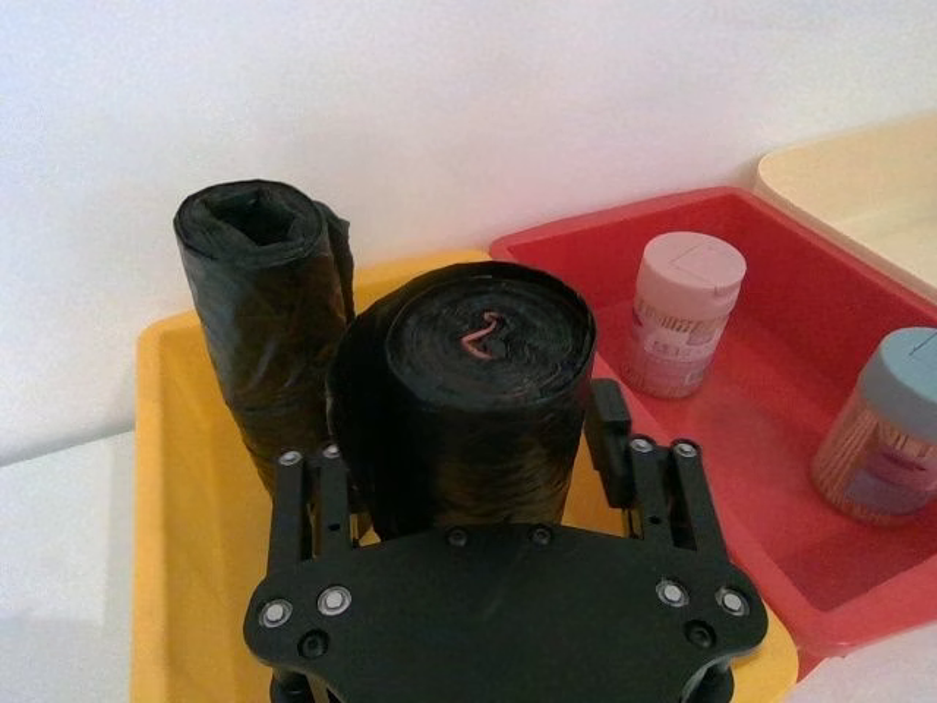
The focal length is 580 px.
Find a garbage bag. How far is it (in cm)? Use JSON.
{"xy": [265, 249], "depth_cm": 15.8}
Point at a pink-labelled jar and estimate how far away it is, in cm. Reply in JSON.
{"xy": [691, 274], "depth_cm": 28.2}
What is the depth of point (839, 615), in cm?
17.4
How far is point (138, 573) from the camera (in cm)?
18.3
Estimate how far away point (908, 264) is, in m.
0.468
